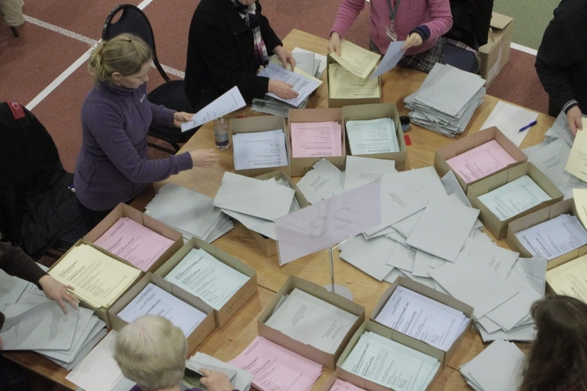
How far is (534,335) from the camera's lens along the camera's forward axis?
3281 millimetres

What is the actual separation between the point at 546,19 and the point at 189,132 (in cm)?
313

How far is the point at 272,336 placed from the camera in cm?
354

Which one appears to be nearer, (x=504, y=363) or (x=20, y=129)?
(x=504, y=363)

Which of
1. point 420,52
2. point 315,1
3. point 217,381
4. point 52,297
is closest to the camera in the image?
point 217,381

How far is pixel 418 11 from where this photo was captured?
185 inches

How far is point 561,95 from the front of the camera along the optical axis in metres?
4.35

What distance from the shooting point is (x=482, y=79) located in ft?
14.7

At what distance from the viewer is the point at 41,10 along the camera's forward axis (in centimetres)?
677

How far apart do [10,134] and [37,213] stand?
0.49 metres

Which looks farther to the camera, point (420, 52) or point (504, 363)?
point (420, 52)

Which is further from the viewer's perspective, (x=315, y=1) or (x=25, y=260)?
(x=315, y=1)

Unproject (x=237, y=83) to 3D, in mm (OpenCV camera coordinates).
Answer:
(-305, -616, 4465)

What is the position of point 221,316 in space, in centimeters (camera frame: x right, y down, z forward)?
(-32, 55, 364)

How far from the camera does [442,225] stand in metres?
3.88

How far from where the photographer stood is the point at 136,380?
112 inches

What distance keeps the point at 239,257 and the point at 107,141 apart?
2.73 ft

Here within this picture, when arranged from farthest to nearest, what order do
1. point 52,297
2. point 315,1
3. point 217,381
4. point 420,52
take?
point 315,1 > point 420,52 > point 52,297 > point 217,381

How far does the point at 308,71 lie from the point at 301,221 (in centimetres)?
167

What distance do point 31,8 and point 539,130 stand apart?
4393 millimetres

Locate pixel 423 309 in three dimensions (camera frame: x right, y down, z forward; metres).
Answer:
(0.59, 0.52, 3.62)

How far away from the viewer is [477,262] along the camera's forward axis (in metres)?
3.74

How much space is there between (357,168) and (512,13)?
114 inches
